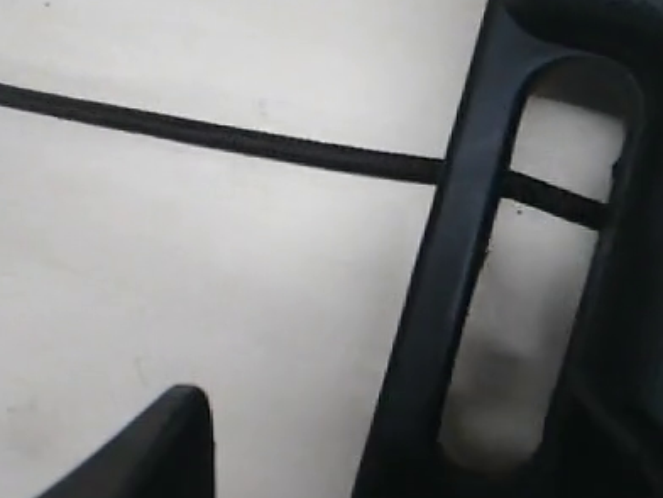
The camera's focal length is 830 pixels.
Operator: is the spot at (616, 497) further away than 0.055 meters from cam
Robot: yes
